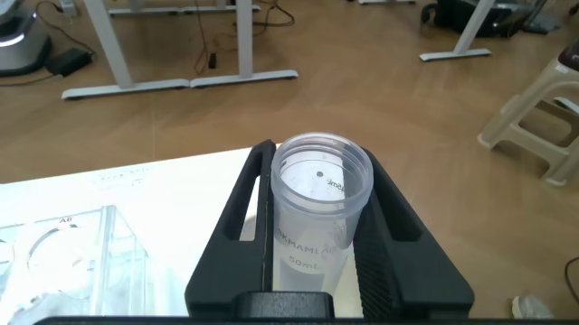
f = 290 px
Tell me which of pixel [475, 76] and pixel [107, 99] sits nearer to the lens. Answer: pixel [107, 99]
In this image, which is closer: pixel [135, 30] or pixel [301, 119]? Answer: pixel [301, 119]
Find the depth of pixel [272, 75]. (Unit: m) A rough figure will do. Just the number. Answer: 1.6
